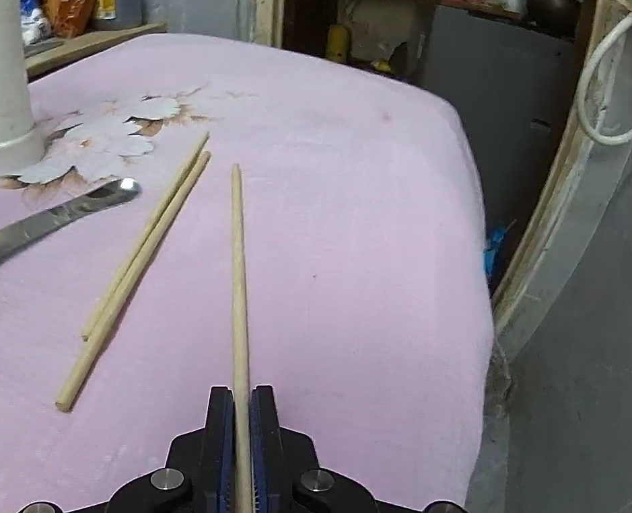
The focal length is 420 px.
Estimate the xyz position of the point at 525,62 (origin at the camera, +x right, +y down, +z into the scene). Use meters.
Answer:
(0.622, -0.553, 0.985)

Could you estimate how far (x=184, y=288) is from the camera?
0.158m

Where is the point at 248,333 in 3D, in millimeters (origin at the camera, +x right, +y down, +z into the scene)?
(-24, 27, 143)

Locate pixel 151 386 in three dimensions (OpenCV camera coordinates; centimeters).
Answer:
(-5.2, 4.2, 12.1)

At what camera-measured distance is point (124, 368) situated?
12.4cm

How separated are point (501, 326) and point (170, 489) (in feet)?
3.748

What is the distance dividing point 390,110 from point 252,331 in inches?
11.72

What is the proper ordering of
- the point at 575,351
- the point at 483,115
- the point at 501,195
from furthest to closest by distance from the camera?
the point at 501,195
the point at 483,115
the point at 575,351

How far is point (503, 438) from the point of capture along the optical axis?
0.902m

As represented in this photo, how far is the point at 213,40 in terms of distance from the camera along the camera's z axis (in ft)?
1.731

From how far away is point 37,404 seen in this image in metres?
0.105

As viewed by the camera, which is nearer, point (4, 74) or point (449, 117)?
point (4, 74)

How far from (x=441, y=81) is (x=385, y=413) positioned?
1.153m

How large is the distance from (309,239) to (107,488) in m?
0.134

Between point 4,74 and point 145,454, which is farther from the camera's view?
point 4,74

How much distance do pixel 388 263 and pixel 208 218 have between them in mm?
88

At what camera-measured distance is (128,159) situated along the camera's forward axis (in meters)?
0.243

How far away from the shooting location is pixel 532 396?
89.0 cm

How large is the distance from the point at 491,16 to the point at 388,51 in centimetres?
96.0

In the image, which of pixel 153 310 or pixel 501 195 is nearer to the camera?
pixel 153 310

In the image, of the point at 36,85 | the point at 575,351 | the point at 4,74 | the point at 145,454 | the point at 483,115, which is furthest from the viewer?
the point at 483,115

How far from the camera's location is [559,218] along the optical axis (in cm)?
83.9

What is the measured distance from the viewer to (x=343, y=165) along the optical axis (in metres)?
0.259
